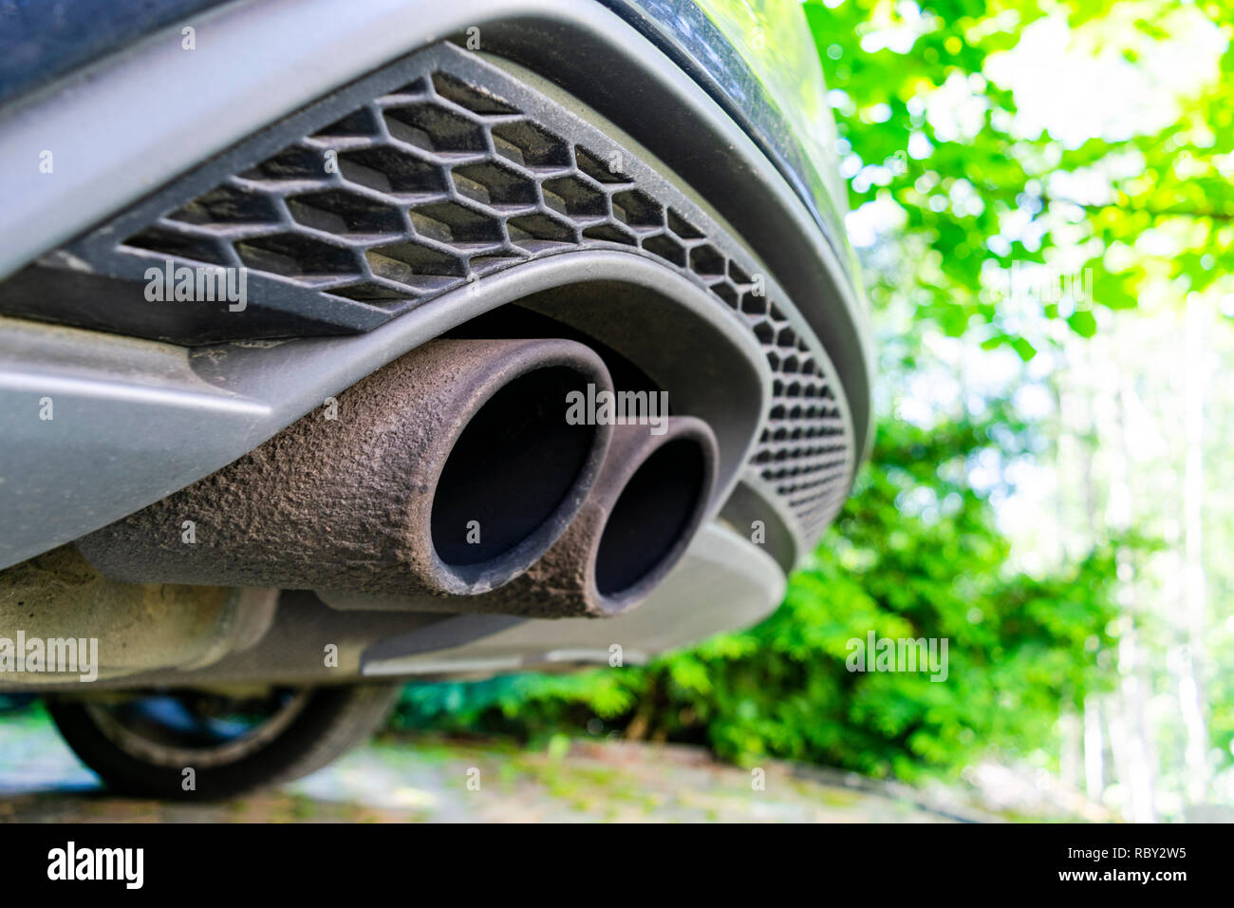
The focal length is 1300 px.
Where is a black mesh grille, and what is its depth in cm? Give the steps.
Location: (476, 218)
Edge pixels: (211, 163), (815, 342)
Size in pixels = sqrt((815 - 211)^2 + (342 - 163)^2) = 630 px
Physical size ≈ 23.7 cm
Depth = focal length * physical size / size in pixels = 1300 * 23.7 / 630 = 48.9 cm
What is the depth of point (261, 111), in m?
0.446
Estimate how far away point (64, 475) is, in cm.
44.6
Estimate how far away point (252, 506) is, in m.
0.493
